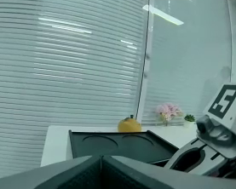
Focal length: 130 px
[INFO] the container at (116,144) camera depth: 29.1 cm
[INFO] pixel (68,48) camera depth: 49.5 cm
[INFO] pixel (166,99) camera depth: 75.0 cm
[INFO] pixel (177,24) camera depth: 73.5 cm
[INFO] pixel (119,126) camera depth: 53.3 cm
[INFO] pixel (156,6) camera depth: 65.4 cm
